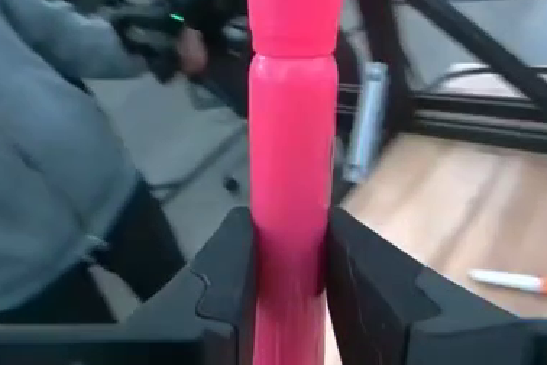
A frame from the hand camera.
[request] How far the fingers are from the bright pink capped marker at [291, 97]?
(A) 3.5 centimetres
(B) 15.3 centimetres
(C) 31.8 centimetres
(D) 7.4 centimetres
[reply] A
